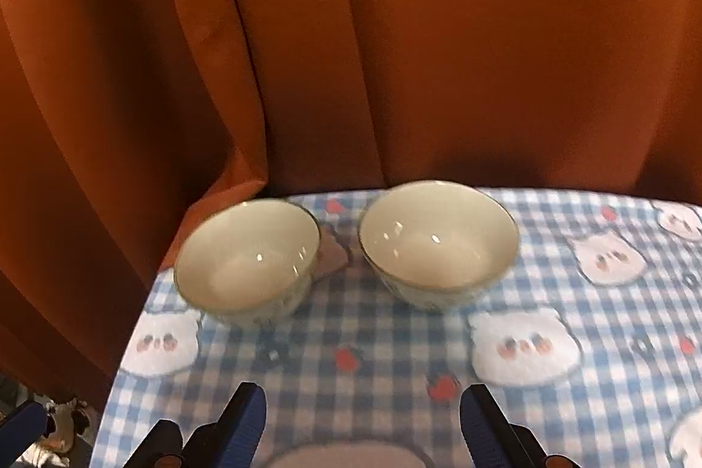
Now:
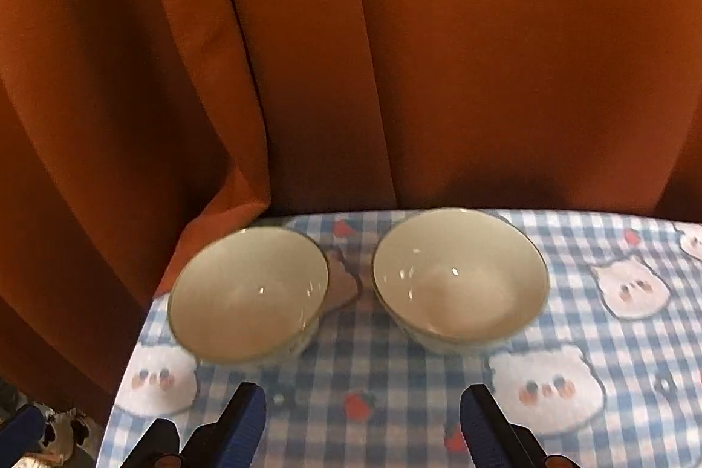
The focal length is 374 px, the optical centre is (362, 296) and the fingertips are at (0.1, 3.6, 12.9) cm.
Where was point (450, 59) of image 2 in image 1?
[431, 50]
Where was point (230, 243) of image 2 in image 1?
[231, 214]
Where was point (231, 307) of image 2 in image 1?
[232, 272]
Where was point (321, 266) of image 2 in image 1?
[314, 233]
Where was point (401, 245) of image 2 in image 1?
[385, 214]
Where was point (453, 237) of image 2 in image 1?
[433, 206]
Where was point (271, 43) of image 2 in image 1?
[269, 38]
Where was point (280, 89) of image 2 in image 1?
[277, 79]
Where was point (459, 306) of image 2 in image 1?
[440, 266]
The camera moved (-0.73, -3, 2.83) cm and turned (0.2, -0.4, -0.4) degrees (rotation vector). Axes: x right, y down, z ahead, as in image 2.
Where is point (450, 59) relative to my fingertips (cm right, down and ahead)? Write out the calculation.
Match in image 1: (431, 50)
Lens distortion: too large to triangulate
Estimated depth ≈ 25.0 cm
Right of the camera ≈ 7.1 cm
Down from the camera ≈ -19.1 cm
From the fingertips = (right, down, depth) − fingertips = (7.1, -19.1, 25.0) − (0.1, 3.6, 12.9) = (7.0, -22.7, 12.1) cm
Between the fingers? no
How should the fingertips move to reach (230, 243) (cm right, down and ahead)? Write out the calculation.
Match in image 1: (231, 214)
Lens distortion: too large to triangulate
Estimated depth ≈ 29.1 cm
Right of the camera ≈ -10.9 cm
Down from the camera ≈ -4.4 cm
From the fingertips = (right, down, depth) − fingertips = (-10.9, -4.4, 29.1) − (0.1, 3.6, 12.9) = (-11.0, -8.0, 16.2) cm
Between the fingers? no
